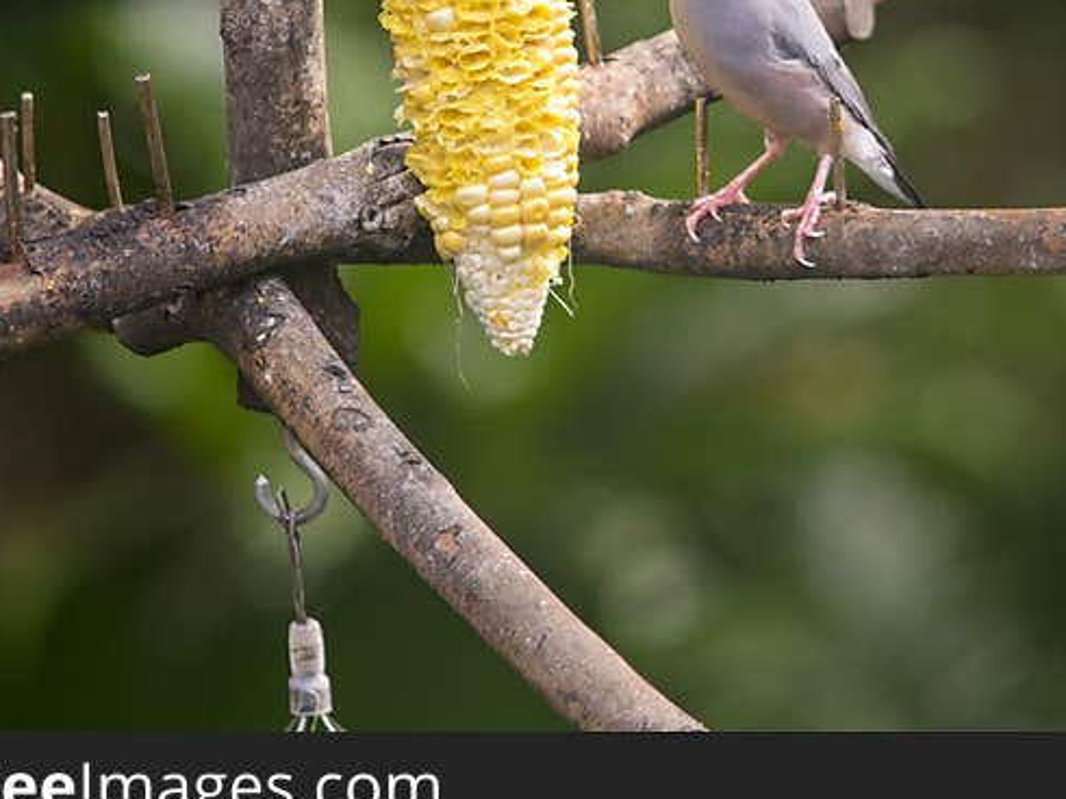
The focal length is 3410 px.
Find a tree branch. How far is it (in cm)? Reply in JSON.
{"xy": [430, 515], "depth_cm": 97.0}
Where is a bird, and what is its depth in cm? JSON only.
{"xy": [767, 57], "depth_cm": 104.4}
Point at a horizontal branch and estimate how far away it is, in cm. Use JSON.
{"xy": [856, 239], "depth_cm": 102.6}
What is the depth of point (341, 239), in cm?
103.4
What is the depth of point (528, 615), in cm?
94.9
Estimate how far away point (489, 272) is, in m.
1.05
